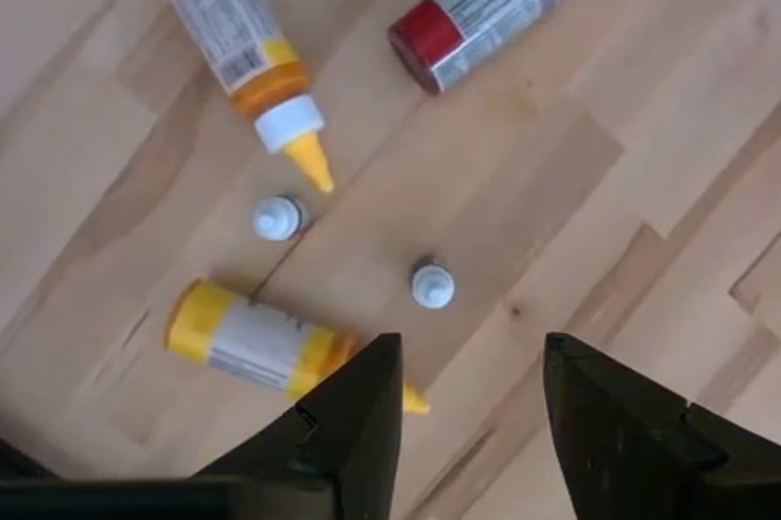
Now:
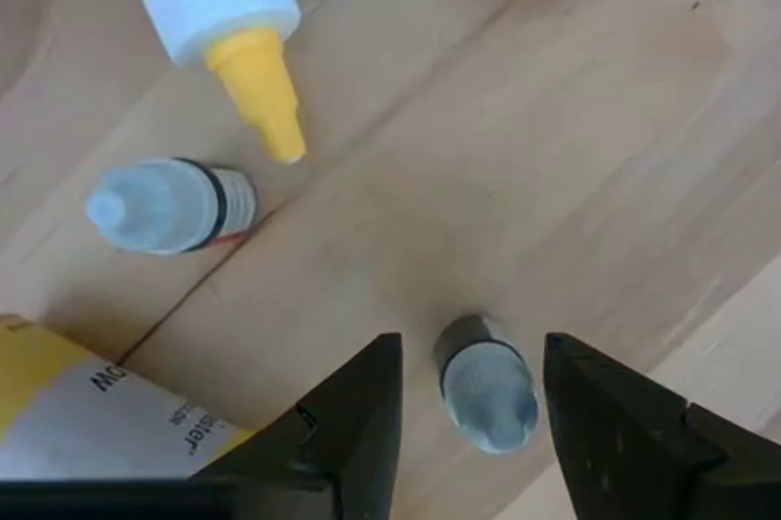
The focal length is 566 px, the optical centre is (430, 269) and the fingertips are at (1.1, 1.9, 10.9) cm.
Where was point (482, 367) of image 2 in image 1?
[429, 275]
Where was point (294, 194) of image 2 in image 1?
[326, 207]
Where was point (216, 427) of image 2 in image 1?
[305, 323]
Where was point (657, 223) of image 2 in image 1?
[512, 200]
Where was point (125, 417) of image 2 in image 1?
[264, 320]
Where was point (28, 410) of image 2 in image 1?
[223, 320]
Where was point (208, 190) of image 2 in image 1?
[297, 211]
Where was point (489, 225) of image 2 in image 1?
[428, 211]
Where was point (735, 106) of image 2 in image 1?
[543, 137]
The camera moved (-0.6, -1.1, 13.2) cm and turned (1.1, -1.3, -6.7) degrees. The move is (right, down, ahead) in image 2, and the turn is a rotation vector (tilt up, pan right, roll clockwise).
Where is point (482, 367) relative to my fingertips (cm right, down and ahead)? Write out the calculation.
In image 1: (429, 275)
Lens distortion: small
Corrected for the turn = (429, 275) rotated by (-1.1, 1.3, 6.7) degrees = (440, 286)
Disparity in y = 286 - 367 = -81 px
Pixels from centre = 286 - 269 = 17 px
Depth = (focal length * move down - pixels from centre * move ahead) / disparity = (566 * (-1.1) - 17 * 13.2) / (-81) = (-622.6 - 224.4) / (-81) = -847 / (-81) = 10.5 cm
Right of the camera = (x - centre x) * depth / focal length = (482 - 430) * 10.5 / 566 = 1.0 cm
Down from the camera = (y - centre y) * depth / focal length = (367 - 269) * 10.5 / 566 = 1.8 cm
Offset = (right, down, depth) - fingertips = (1.0, 1.8, 10.5) - (1.1, 1.9, 10.9) = (-0.1, -0.1, -0.4) cm
Is that point where the fingertips would close? yes
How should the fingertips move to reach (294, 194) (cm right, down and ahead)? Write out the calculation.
In image 1: (326, 207)
Lens distortion: small
Corrected for the turn = (326, 207) rotated by (-1.1, 1.3, 6.7) degrees = (347, 207)
Disparity in x = 347 - 294 = 53 px
Pixels from centre = 347 - 430 = -83 px
Depth = (focal length * move right - pixels from centre * move ahead) / disparity = (566 * (-0.6) - (-83) * 13.2) / 53 = (-339.6 - (-1095.6)) / 53 = 756 / 53 = 14.3 cm
Right of the camera = (x - centre x) * depth / focal length = (294 - 430) * 14.3 / 566 = -3.4 cm
Down from the camera = (y - centre y) * depth / focal length = (194 - 269) * 14.3 / 566 = -1.9 cm
Offset = (right, down, depth) - fingertips = (-3.4, -1.9, 14.3) - (1.1, 1.9, 10.9) = (-4.5, -3.8, 3.4) cm
Is that point where the fingertips would close? no
